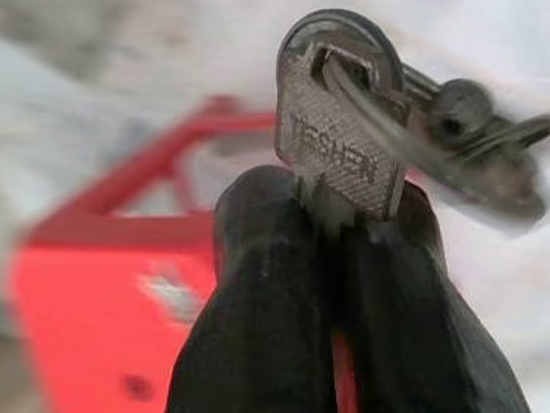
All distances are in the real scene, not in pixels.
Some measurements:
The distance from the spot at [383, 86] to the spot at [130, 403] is 51.2 cm.
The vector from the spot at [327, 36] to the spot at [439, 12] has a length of 72.9 cm.
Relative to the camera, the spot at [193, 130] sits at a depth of 75.5 cm.
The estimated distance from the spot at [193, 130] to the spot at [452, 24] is 34.4 cm.
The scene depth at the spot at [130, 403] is 52.8 cm.
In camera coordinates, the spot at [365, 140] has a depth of 7.1 cm.
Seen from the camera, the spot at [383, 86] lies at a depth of 7.0 cm.
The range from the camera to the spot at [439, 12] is 74.1 cm.
